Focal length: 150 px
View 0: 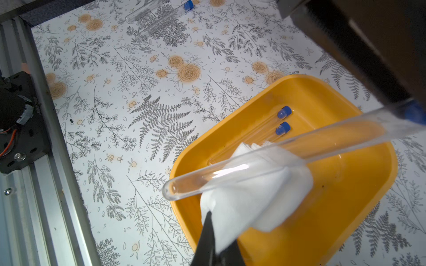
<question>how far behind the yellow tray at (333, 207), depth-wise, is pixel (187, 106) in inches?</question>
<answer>Along the depth axis, pixel (187, 106) lies beyond the yellow tray at (333, 207) by 3.5 inches.</answer>
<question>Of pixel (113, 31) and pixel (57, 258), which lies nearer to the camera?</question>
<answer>Weighing pixel (113, 31) against pixel (57, 258) for camera distance, the nearer is pixel (57, 258).</answer>
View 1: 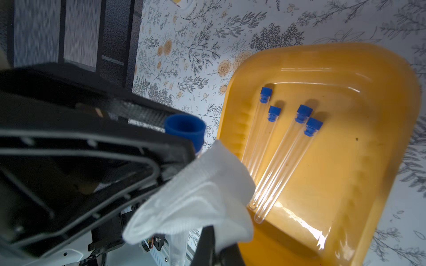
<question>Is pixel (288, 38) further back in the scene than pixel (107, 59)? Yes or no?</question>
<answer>No</answer>
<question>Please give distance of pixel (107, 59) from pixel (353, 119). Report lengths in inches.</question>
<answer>A straight line from pixel (107, 59) to pixel (353, 119) would be 28.1 inches long.</answer>
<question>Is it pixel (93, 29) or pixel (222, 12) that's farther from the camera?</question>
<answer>Out of pixel (93, 29) and pixel (222, 12), the one further from the camera is pixel (93, 29).</answer>
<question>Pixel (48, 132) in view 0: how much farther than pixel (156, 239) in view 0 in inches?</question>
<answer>The difference in camera distance, pixel (48, 132) in view 0 minus pixel (156, 239) in view 0, is 2.5 inches.</answer>
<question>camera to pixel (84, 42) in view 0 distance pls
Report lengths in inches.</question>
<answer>Pixel (84, 42) in view 0 appears at a camera distance of 13.4 inches.</answer>
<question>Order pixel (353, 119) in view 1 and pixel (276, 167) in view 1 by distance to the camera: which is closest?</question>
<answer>Between pixel (353, 119) in view 1 and pixel (276, 167) in view 1, the one more in the foreground is pixel (353, 119) in view 1.</answer>
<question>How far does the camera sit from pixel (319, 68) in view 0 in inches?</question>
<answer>The camera is separated from pixel (319, 68) in view 0 by 11.5 inches.</answer>
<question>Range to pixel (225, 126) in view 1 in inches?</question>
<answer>Pixel (225, 126) in view 1 lies at roughly 8.2 inches from the camera.</answer>
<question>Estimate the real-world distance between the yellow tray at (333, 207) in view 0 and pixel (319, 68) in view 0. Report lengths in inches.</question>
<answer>The Euclidean distance from the yellow tray at (333, 207) in view 0 to pixel (319, 68) in view 0 measures 9.4 inches.</answer>
